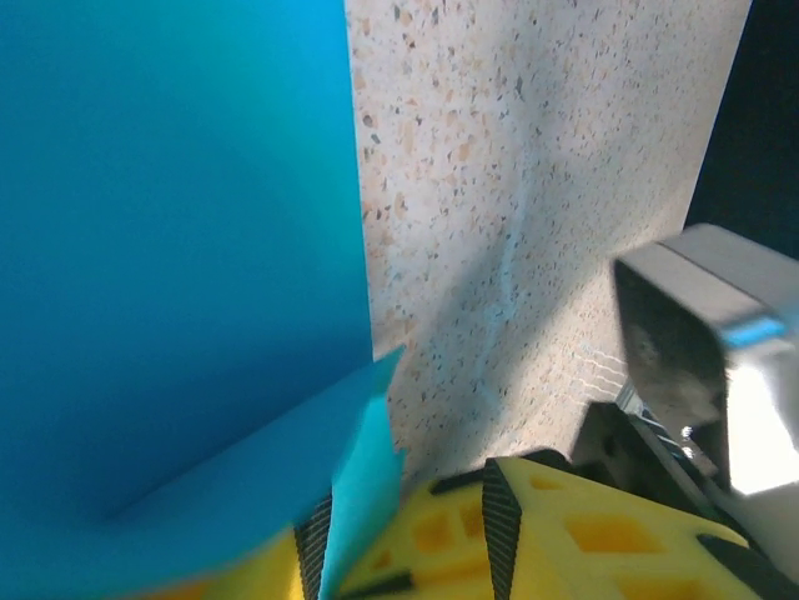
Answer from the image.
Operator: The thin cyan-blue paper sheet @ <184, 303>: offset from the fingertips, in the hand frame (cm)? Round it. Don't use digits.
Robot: Three centimetres left; four centimetres up; one centimetre back
